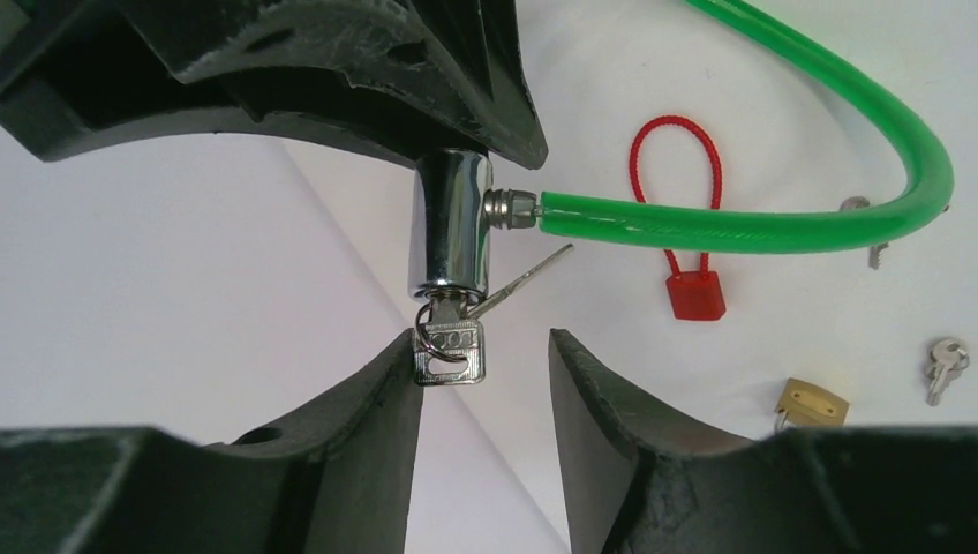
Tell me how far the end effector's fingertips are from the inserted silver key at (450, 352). The gap between the jaw tips and the inserted silver key at (450, 352) is about 25 mm.
